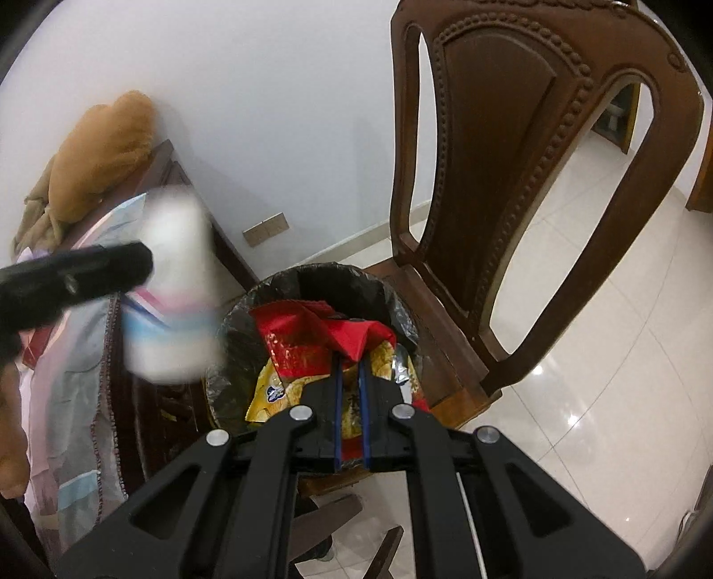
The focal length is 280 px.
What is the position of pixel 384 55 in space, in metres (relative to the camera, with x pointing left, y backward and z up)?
(-0.108, -0.665, 0.793)

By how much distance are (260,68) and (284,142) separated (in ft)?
0.898

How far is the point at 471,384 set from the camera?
1.526ft

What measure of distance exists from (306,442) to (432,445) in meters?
0.036

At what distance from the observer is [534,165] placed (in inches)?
8.62

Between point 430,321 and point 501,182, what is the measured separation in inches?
13.48

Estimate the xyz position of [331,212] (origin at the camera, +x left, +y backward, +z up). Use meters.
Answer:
(0.089, -1.092, 0.316)

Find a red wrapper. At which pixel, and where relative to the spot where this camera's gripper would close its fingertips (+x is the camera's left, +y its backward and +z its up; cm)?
(357, 339), offset (-0.1, 1.1, 1.5)

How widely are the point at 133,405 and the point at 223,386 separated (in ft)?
0.391

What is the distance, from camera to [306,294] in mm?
365

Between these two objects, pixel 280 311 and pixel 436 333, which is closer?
pixel 280 311

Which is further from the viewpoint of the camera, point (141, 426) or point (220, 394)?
point (220, 394)

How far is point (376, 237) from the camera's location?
1294 millimetres

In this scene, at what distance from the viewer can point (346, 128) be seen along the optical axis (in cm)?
84.1

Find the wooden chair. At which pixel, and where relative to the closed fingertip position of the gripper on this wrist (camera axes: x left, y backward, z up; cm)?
(513, 178), offset (-18.1, -12.5, 16.3)

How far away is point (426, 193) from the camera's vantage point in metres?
1.228

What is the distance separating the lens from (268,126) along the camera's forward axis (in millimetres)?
722

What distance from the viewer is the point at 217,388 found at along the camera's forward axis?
27.8 cm

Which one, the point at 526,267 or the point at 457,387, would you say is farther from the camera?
the point at 526,267
